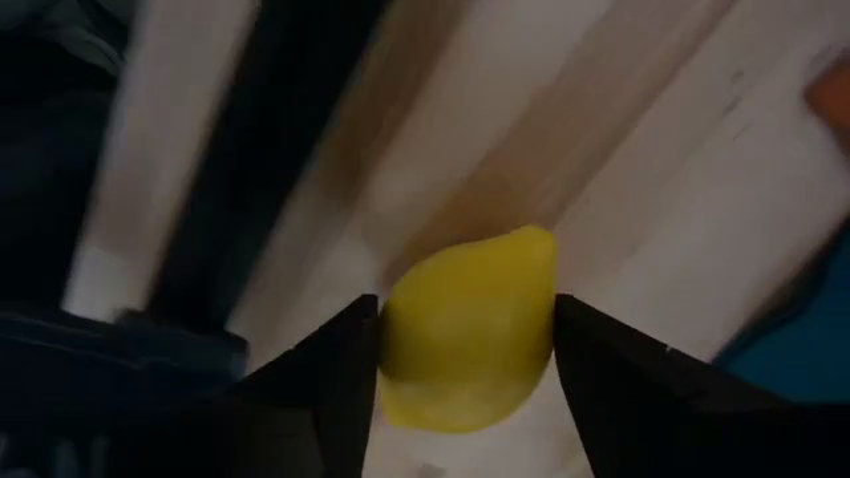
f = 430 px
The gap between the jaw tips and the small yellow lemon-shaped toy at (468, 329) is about 0.021 m.
